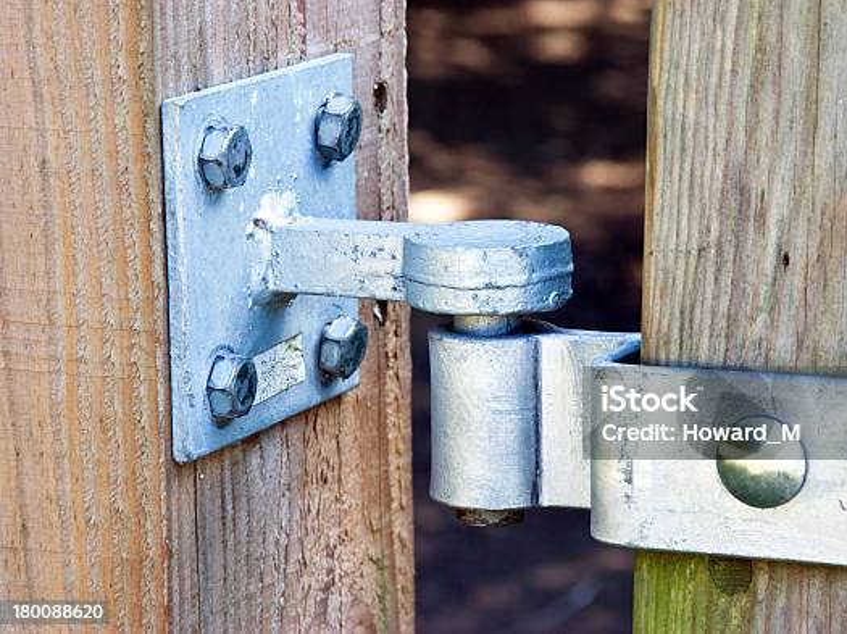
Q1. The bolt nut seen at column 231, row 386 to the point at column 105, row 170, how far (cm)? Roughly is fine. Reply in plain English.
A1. Around 7 cm, point to point.

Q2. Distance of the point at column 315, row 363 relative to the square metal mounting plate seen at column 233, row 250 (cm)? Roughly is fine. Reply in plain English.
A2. Just about 6 cm.

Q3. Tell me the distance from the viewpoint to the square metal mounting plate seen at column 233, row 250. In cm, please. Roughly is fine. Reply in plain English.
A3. Close to 76 cm.

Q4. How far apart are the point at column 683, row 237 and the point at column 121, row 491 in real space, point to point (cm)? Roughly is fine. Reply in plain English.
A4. The distance is about 17 cm.

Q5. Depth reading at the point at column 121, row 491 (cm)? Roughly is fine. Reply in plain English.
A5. Close to 74 cm.

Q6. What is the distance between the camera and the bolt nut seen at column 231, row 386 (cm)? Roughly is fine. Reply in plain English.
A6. The depth is 75 cm.

